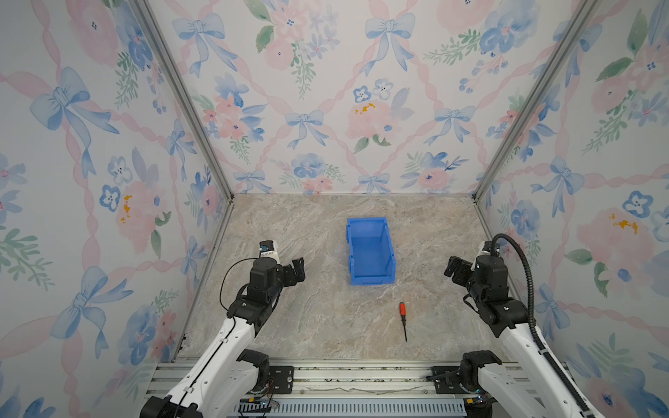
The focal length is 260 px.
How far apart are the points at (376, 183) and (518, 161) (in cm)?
55.7
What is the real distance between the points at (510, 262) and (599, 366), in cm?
42.8
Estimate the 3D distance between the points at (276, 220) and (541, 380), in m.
0.967
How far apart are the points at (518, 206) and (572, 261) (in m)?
0.294
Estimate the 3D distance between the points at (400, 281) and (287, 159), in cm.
67.9
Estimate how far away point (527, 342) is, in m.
0.501
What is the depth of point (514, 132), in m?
0.971
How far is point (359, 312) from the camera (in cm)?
88.6
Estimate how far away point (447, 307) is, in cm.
89.6
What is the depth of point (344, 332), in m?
0.845
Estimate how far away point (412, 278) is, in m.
0.964
